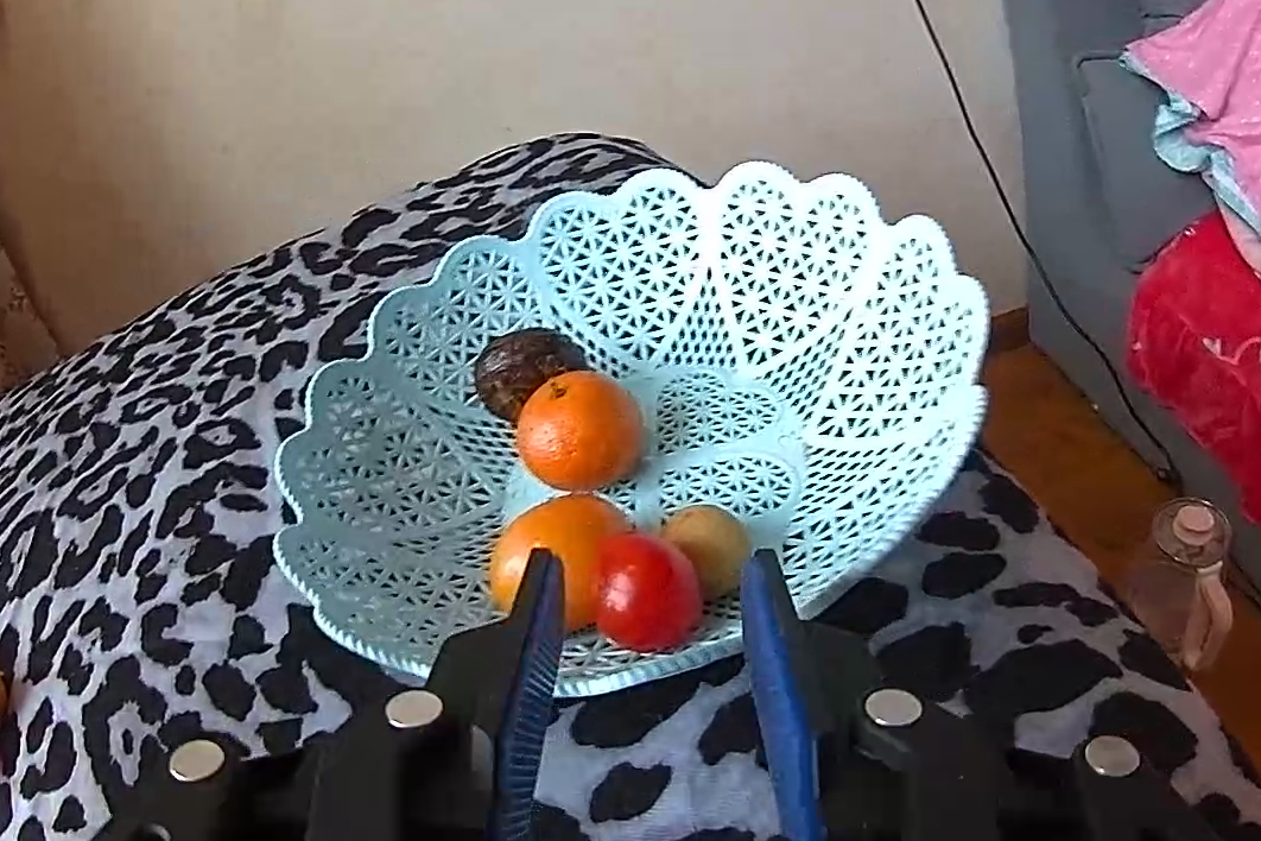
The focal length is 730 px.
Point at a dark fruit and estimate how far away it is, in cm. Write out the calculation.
Pixel: (519, 359)
Opposite edges: (480, 398), (562, 336)
Apparent span = √((562 - 480)² + (398 - 336)²) = 103 px
Actual span ≈ 3.6 cm
Distance = focal length · actual span / apparent span = 730 · 3.6 / 103 = 25.5 cm
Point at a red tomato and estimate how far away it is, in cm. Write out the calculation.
Pixel: (644, 579)
Opposite edges: (597, 592), (699, 592)
Apparent span = 699 - 597 = 102 px
Actual span ≈ 2.4 cm
Distance = focal length · actual span / apparent span = 730 · 2.4 / 102 = 17.2 cm
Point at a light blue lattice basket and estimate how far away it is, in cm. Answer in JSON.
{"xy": [796, 348], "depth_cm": 25.8}
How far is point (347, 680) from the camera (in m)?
0.20
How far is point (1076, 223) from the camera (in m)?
1.02
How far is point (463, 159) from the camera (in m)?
1.00
